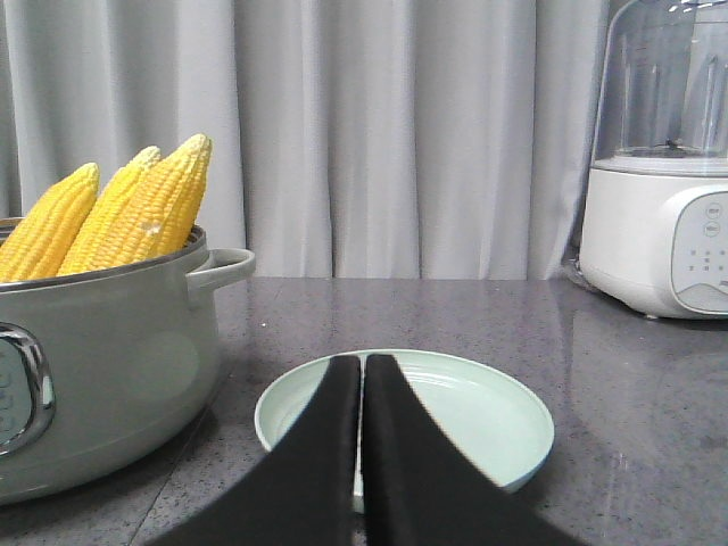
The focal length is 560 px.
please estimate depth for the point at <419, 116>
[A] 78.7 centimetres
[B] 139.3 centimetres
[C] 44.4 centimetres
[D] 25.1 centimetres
[A]
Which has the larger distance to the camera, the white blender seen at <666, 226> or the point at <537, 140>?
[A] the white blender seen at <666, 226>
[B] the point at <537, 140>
[B]
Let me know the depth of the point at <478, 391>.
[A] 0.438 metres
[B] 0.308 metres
[A]
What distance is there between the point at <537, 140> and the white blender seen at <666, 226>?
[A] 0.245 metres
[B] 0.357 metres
[A]
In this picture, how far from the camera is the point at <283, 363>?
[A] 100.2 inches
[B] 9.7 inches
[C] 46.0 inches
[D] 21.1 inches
[D]
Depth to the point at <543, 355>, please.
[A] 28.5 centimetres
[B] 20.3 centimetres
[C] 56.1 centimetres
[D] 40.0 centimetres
[C]
